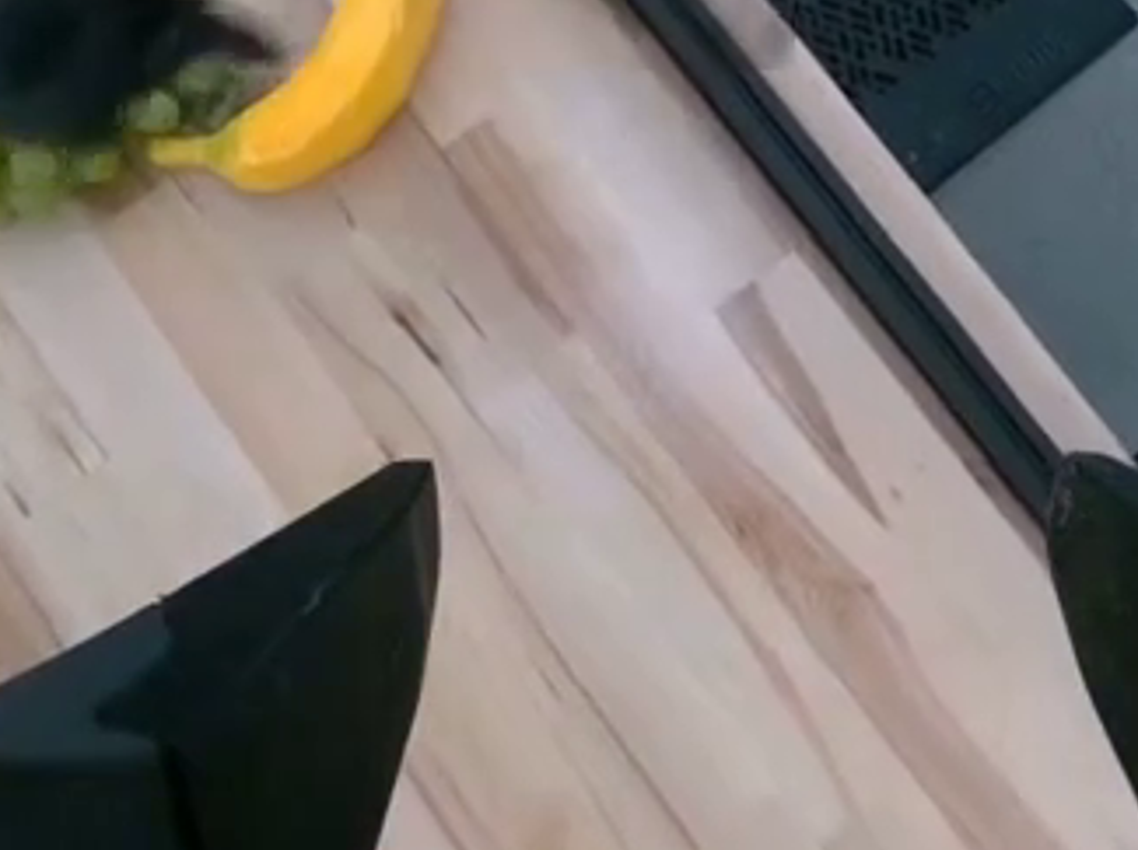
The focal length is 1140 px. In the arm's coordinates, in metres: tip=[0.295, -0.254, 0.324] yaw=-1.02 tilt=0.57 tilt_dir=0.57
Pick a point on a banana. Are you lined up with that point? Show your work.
Banana: pixel (365, 12)
Spot straight below the gripper: (668, 542)
Gap right in the picture ~ -0.117 m
Gap up in the picture ~ 0.197 m
Picture right, in the arm's axes = (cos(yaw), sin(yaw)) = (cos(-1.02), sin(-1.02)) = (0.523, -0.852)
Picture up, in the arm's axes = (-sin(yaw), cos(yaw)) = (0.852, 0.523)
Move = gap right * picture right + gap up * picture up = -0.117 * (0.523, -0.852) + 0.197 * (0.852, 0.523) = (0.107, 0.203) m
Target = tip + move = (0.295, -0.254) + (0.107, 0.203) = (0.402, -0.051) m
Length of the move = sqrt(0.107**2 + 0.203**2) = 0.229 m
Lined up (within 0.02 m)? 0.229 >= 0.02, so no
